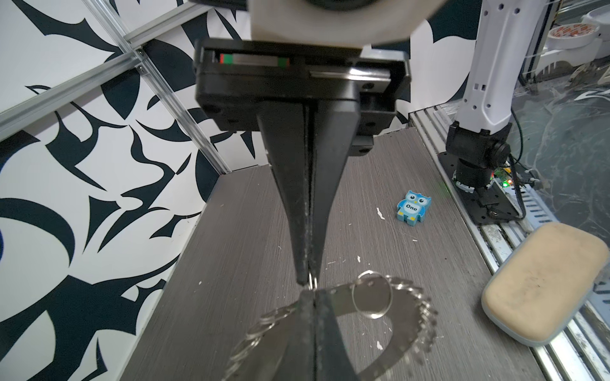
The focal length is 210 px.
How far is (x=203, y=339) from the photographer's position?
16.66 inches

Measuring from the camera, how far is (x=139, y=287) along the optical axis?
52.1 centimetres

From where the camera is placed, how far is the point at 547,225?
12.63 inches

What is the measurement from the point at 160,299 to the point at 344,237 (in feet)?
1.571

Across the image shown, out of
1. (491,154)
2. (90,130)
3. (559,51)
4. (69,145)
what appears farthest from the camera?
(559,51)

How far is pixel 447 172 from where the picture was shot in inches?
19.33

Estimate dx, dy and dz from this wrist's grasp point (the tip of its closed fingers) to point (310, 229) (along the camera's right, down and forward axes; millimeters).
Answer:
(0, -31, 1)

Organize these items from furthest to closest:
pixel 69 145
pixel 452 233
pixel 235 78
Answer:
pixel 69 145 → pixel 452 233 → pixel 235 78

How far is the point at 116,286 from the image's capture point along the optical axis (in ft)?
1.569

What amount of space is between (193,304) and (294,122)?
554 mm

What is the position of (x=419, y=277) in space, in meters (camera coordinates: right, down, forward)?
(0.188, 0.156, 0.374)

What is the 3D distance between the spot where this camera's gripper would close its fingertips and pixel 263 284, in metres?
0.411

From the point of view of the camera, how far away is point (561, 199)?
0.379 meters

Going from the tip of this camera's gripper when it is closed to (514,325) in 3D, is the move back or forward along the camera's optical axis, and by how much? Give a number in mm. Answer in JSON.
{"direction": "forward", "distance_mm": 172}

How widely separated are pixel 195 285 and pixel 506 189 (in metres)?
0.711

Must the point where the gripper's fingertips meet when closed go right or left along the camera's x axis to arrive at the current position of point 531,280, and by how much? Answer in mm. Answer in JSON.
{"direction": "right", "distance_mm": 294}

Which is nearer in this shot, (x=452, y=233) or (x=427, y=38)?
(x=452, y=233)

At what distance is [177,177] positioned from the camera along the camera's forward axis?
681 mm

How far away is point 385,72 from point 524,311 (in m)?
0.347

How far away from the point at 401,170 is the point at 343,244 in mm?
237

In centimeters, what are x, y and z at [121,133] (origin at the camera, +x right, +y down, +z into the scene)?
(-49.5, -11.8, 54.9)

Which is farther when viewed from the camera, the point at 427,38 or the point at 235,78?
the point at 427,38

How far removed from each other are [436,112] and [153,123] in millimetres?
859

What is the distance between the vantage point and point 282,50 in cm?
9.3

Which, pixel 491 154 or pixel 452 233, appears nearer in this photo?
pixel 491 154

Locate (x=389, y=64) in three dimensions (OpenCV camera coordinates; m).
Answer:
(0.037, -0.053, 0.102)

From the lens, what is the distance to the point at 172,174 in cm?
66.7
